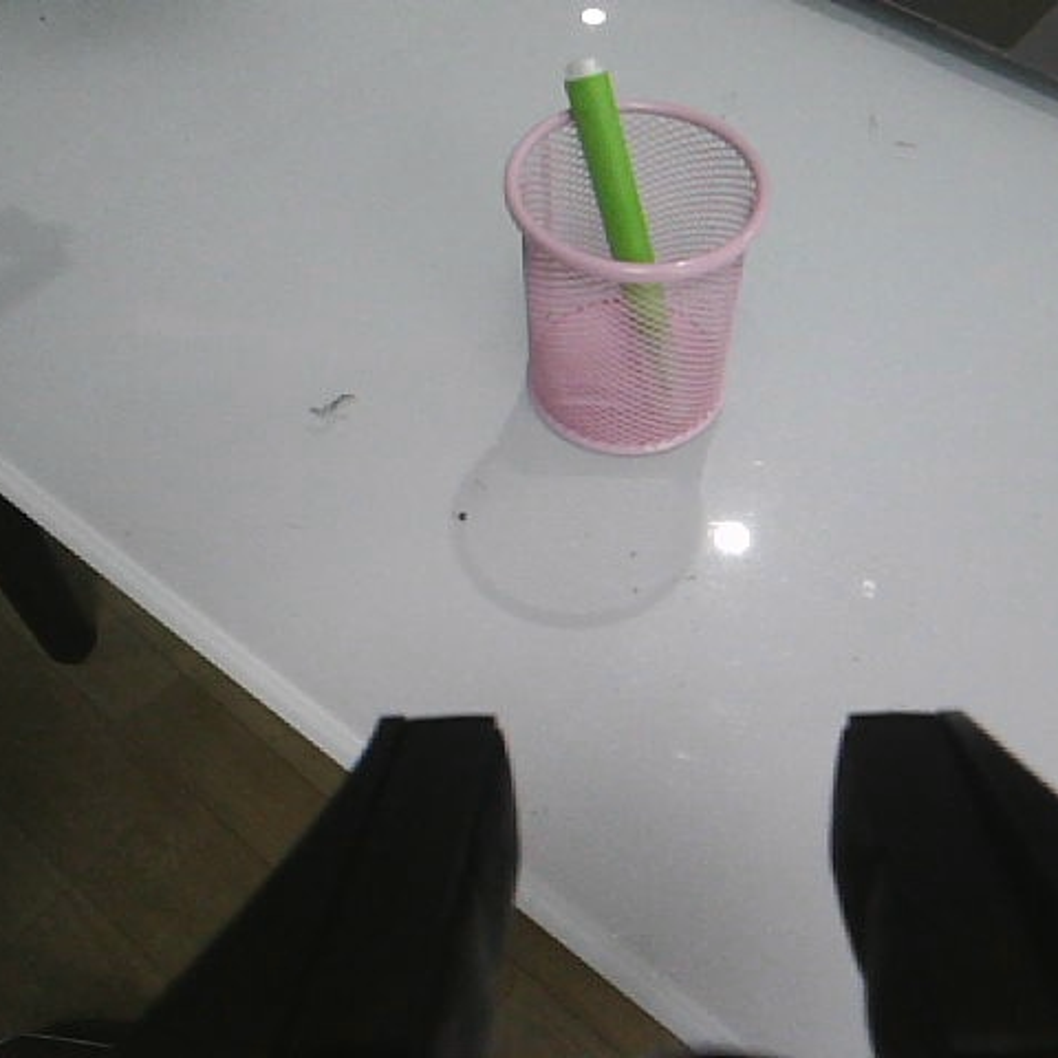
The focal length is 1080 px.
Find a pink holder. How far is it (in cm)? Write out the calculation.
Location: (627, 340)
Opposite edges: (527, 292), (741, 266)
Size in pixels = sqrt((741 - 527)^2 + (292 - 266)^2) = 216 px
True size ≈ 7.3 cm
Depth = focal length * true size / size in pixels = 1080 * 7.3 / 216 = 36.5 cm
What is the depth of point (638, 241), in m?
0.390
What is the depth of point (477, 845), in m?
0.093
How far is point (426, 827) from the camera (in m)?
0.092
